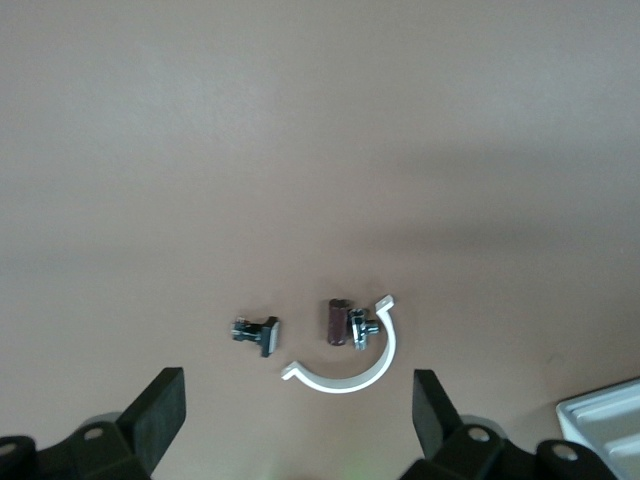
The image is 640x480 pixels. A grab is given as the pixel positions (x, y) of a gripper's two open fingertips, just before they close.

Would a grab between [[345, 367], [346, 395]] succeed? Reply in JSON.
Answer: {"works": true}

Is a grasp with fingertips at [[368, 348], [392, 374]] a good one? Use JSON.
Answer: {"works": true}

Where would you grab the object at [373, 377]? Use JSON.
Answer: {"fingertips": [[364, 362], [380, 379]]}

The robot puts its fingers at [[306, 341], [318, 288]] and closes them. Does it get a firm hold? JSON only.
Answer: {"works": false, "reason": "misses"}

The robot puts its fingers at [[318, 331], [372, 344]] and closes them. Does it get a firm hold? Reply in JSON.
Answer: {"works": true}

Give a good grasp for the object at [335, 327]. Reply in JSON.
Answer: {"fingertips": [[331, 297], [354, 349]]}

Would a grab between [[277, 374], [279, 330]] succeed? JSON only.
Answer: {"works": false, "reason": "finger_hits_object"}

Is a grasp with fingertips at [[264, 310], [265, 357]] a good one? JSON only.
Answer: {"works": true}

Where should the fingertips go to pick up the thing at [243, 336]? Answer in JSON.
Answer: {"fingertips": [[253, 312], [268, 360]]}

